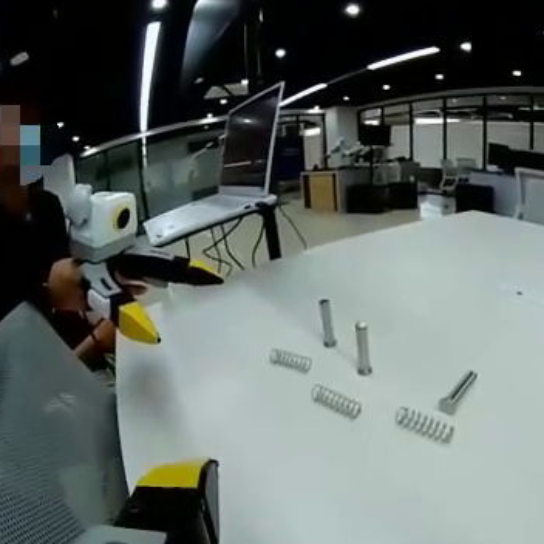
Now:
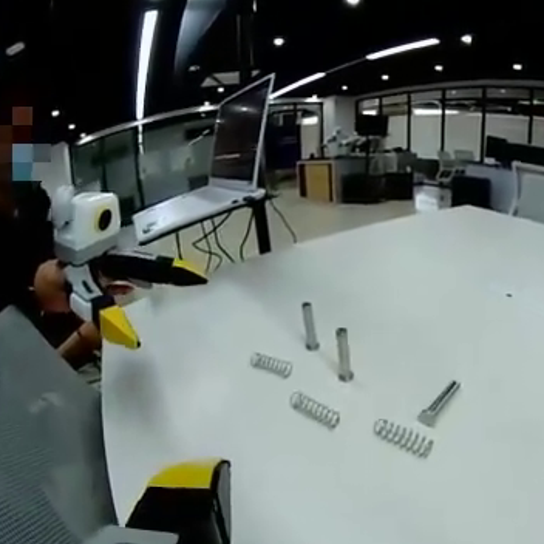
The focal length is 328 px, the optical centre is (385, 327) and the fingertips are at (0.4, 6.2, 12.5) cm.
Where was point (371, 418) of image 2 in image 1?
[393, 407]
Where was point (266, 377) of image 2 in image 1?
[285, 373]
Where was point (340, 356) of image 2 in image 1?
[359, 351]
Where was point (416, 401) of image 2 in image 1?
[435, 390]
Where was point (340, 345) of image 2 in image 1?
[360, 340]
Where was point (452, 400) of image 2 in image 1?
[470, 389]
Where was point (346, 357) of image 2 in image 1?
[365, 353]
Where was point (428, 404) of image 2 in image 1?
[448, 392]
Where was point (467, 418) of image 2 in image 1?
[485, 407]
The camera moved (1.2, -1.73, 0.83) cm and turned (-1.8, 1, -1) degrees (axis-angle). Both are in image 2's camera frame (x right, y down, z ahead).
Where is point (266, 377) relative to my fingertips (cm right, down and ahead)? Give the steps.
Same point in image 1: (285, 373)
Lens distortion: too large to triangulate
Estimated depth ~ 34.1 cm
Right of the camera ~ -13.1 cm
Down from the camera ~ 5.6 cm
Offset = (right, down, depth) - fingertips = (-13.1, 5.6, 34.1) - (0.4, 6.2, 12.5) = (-13.5, -0.6, 21.6) cm
Is that point where the fingertips would close? no
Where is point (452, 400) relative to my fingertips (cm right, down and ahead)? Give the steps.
Same point in image 1: (470, 389)
Lens distortion: small
Corrected for the turn = (470, 389) rotated by (1.8, -1, 1) degrees = (462, 380)
Parallax in y = 380 - 400 = -20 px
Pixels from centre = 380 - 327 = 53 px
Depth = (focal length * move down - pixels from centre * move ahead) / parallax = (328 * (-1.73) - 53 * 0.83) / (-20) = (-567.44 - 43.99) / (-20) = -611.43 / (-20) = 30.6 cm
Right of the camera ~ 6.4 cm
Down from the camera ~ 7.0 cm
Offset = (right, down, depth) - fingertips = (6.4, 7.0, 30.6) - (0.4, 6.2, 12.5) = (6.0, 0.8, 18.1) cm
Is that point where the fingertips would close? no
